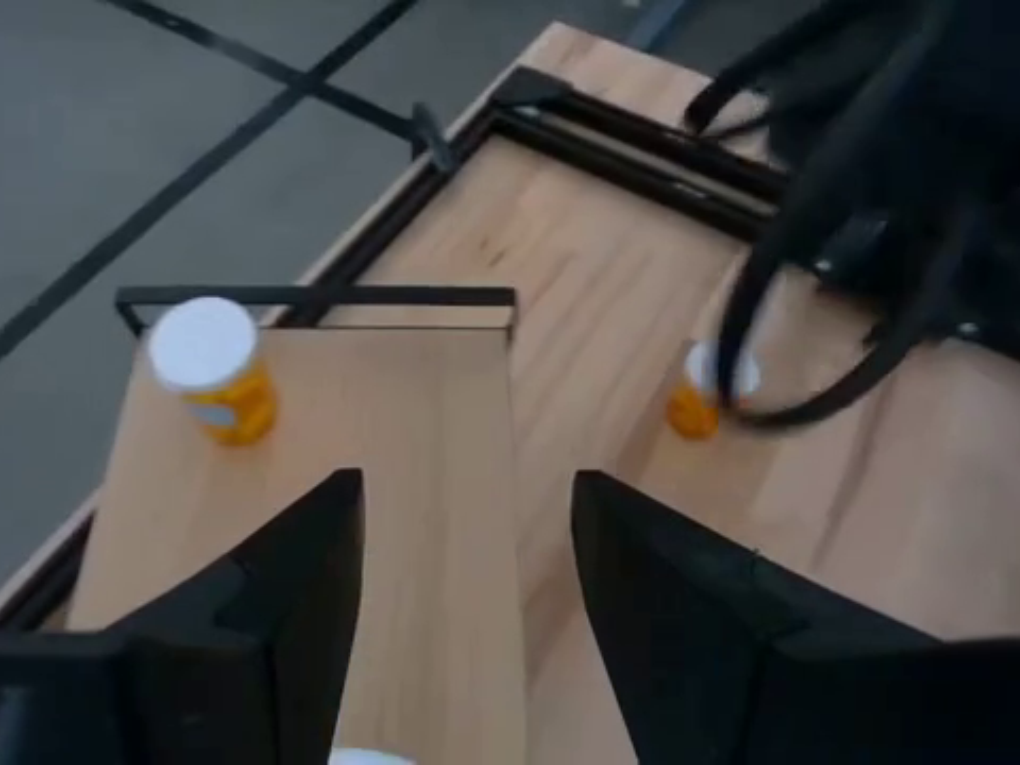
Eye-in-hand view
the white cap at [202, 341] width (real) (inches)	1.7
